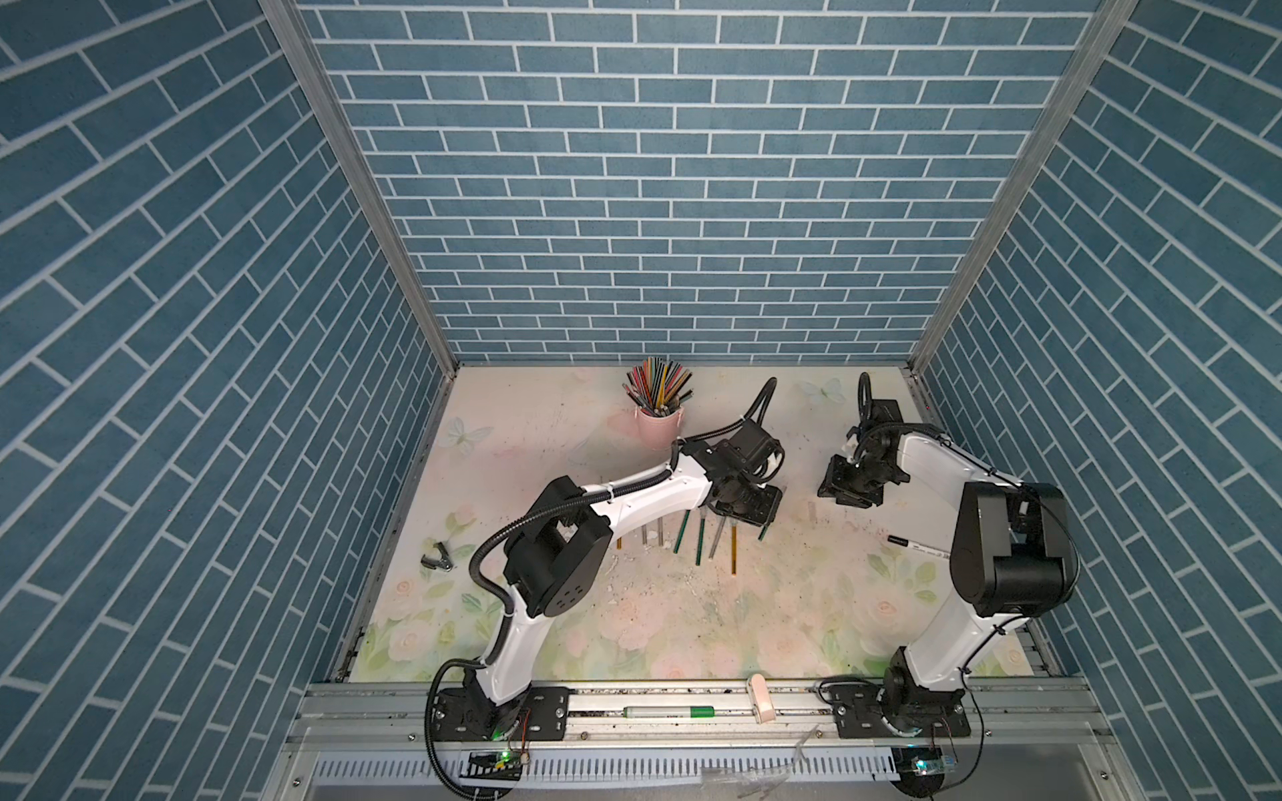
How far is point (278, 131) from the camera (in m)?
0.72
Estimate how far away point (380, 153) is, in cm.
87.7
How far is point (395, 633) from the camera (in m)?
0.83
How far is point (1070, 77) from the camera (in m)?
0.78
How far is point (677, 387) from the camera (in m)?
1.01
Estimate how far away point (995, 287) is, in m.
0.99
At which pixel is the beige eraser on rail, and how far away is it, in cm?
(766, 711), 74.0 cm
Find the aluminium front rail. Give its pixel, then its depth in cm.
(341, 739), 74.1 cm
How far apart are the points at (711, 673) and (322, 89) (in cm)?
111.5
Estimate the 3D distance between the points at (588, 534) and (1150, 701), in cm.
81.5
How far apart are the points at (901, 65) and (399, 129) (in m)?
0.83
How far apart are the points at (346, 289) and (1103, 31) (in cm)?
126.7
